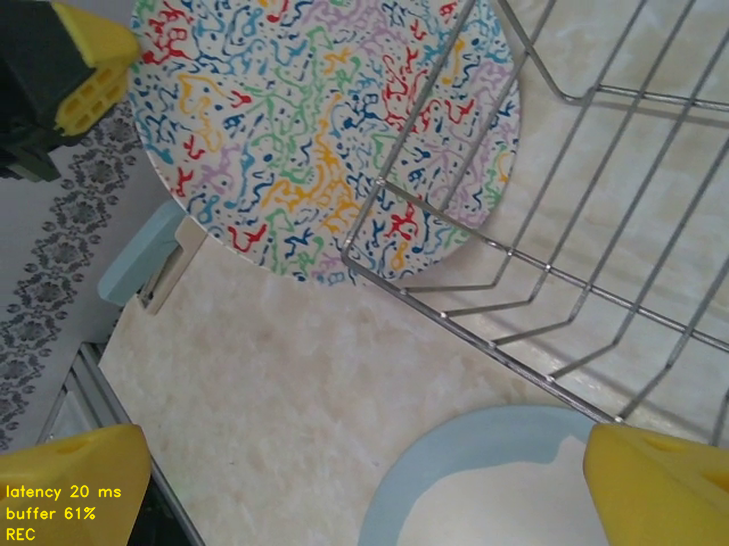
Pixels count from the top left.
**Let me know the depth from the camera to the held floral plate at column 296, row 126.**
27.6 cm

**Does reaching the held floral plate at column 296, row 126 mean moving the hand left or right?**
left

